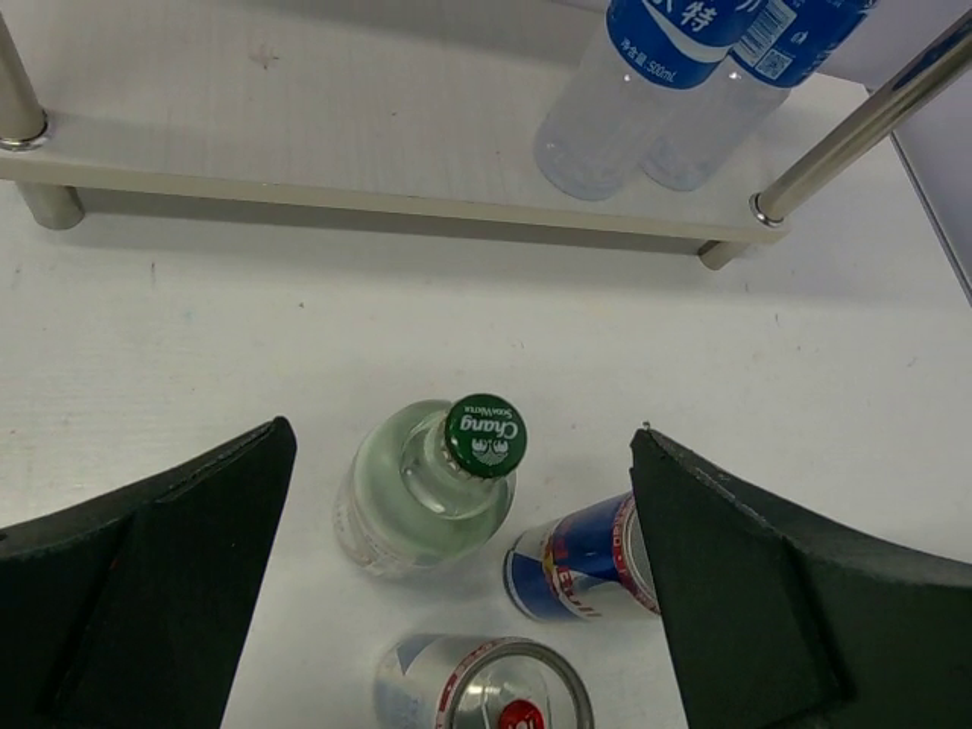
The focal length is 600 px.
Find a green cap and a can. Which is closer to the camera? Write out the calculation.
Green cap: at (483, 426), depth: about 18.3 cm
Can: at (574, 568), depth: about 25.6 cm
Depths: 18.3 < 25.6
Answer: green cap
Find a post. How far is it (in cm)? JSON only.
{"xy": [943, 61], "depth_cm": 31.8}
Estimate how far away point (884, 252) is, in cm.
57.9
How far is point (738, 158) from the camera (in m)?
0.452
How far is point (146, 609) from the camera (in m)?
0.086
